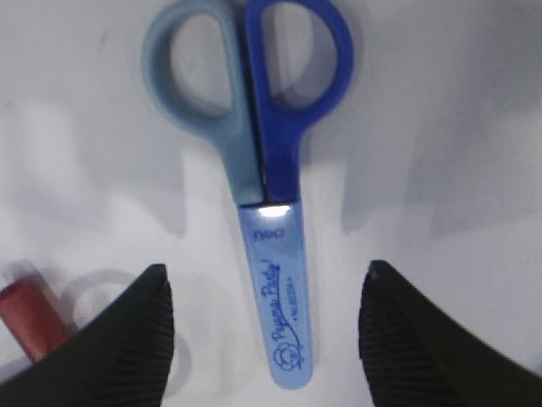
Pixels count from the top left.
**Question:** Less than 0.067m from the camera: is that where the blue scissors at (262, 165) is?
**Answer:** Nope

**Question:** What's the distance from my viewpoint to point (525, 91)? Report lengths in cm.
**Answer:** ~12.5cm

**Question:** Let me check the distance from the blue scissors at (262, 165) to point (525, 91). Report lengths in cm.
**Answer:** ~7.2cm

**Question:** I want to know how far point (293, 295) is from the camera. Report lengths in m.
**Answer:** ~0.147m

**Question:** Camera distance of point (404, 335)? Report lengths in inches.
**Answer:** ~3.5in

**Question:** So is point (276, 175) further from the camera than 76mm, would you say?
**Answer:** Yep

